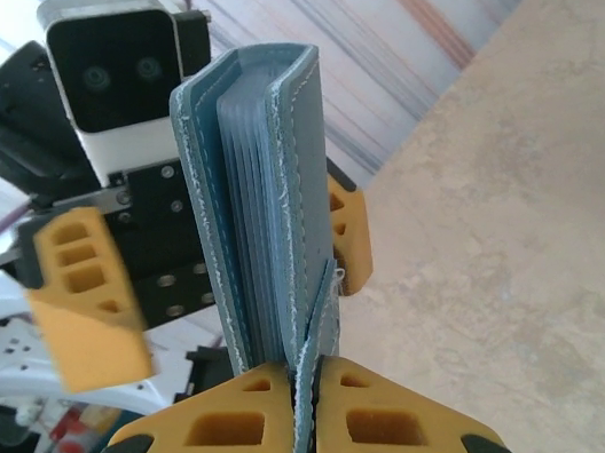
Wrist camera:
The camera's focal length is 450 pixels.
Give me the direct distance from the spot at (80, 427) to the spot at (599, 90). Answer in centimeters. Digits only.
101.0

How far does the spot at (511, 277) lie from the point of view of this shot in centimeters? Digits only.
40.9

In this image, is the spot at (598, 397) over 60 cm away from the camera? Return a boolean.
false

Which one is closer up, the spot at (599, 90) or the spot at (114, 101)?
spot at (114, 101)

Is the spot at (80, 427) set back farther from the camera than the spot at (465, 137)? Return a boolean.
true

